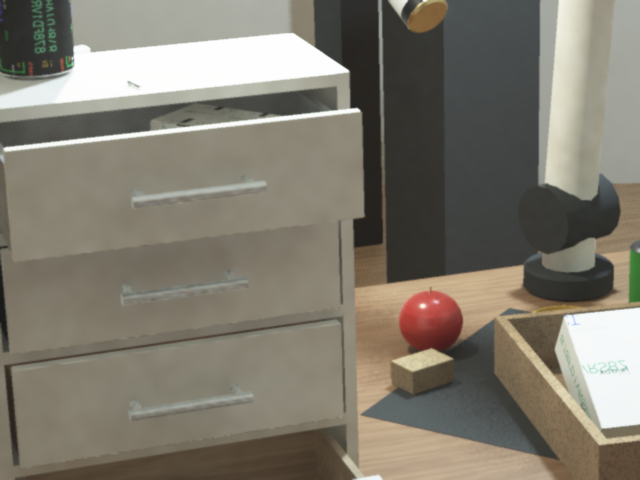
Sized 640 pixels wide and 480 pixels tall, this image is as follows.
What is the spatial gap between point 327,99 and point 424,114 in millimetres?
1754

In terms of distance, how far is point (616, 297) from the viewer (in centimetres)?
252.8

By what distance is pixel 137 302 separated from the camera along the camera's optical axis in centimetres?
171.8

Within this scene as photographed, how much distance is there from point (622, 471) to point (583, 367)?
0.157m

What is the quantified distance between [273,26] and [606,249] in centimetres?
117.4

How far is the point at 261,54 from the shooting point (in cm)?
184.5

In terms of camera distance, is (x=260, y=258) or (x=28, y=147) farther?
(x=260, y=258)

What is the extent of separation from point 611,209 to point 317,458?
756 mm

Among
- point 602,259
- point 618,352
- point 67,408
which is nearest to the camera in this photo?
point 67,408

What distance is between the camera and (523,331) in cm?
226.5

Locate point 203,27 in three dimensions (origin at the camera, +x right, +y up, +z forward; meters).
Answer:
(-0.332, 0.606, 5.277)

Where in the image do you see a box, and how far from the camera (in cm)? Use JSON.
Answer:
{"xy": [422, 371], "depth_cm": 223.3}

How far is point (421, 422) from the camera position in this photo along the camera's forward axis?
2.157 m

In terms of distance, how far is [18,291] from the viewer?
5.628 feet

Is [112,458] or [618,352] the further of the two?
[618,352]

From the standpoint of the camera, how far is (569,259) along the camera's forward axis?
8.269 feet

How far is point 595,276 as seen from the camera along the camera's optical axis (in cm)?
251.2

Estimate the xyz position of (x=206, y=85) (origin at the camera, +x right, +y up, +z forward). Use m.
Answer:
(-0.106, 0.145, 1.731)
